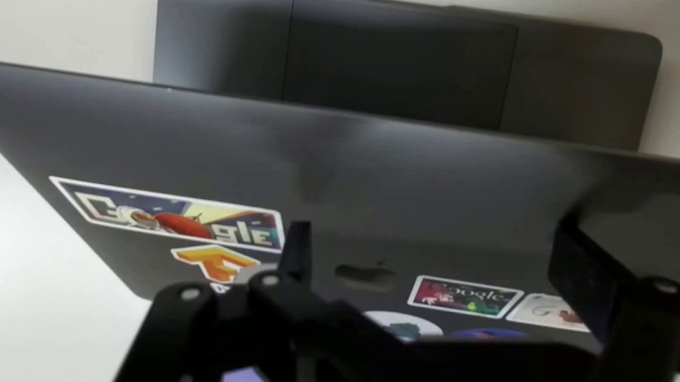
Estimate depth: the surface at (286, 203).
1: 49 millimetres 2: 89 millimetres 3: 159 millimetres 4: 287 millimetres
3: 159 millimetres
The surface at (257, 27) — depth?
1: 279 millimetres 2: 86 millimetres 3: 155 millimetres
1: 279 millimetres
Where along the depth axis is the surface at (350, 135), counting from the camera?
1: 231 millimetres 2: 129 millimetres
2: 129 millimetres
Please tell me the depth of the surface at (584, 302) as seen from the camera.
1: 51 millimetres 2: 84 millimetres 3: 137 millimetres
3: 137 millimetres
Which sits in front relative to the camera, the surface at (384, 57) or the surface at (214, 205)?
1: the surface at (214, 205) 2: the surface at (384, 57)
1: the surface at (214, 205)
Find the distance between the surface at (433, 93) and the camera.
1: 453 millimetres 2: 275 millimetres 3: 101 millimetres 4: 167 millimetres
2: 275 millimetres
how far is it the surface at (433, 93) to the surface at (286, 203)
1: 257 millimetres 2: 153 millimetres 3: 91 millimetres 4: 433 millimetres
2: 153 millimetres
Distance, the surface at (350, 135) to the surface at (214, 205)?
1: 128 millimetres 2: 65 millimetres
2: 65 millimetres
